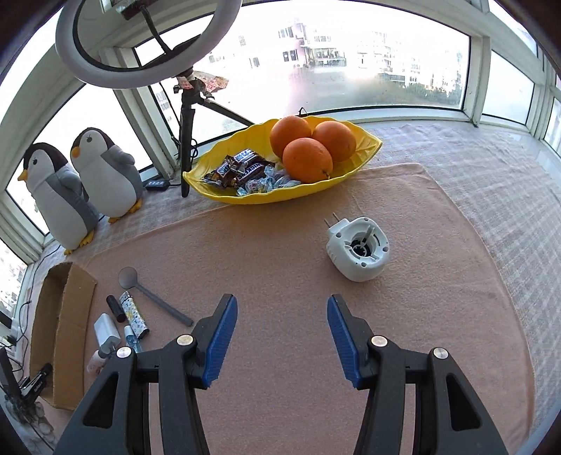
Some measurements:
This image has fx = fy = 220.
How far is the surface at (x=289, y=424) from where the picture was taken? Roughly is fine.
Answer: 0.15 m
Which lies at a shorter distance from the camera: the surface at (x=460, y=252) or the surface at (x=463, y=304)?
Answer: the surface at (x=463, y=304)
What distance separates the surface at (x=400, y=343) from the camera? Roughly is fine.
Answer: 0.17 m
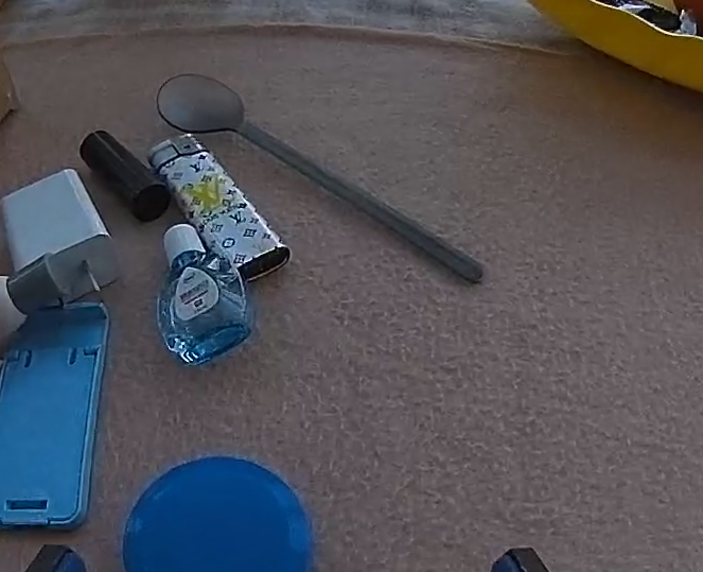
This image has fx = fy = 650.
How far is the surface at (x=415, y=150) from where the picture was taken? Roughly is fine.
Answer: 0.27 m
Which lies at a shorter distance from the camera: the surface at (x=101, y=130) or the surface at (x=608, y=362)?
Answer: the surface at (x=608, y=362)
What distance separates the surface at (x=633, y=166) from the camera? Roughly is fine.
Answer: 0.28 m
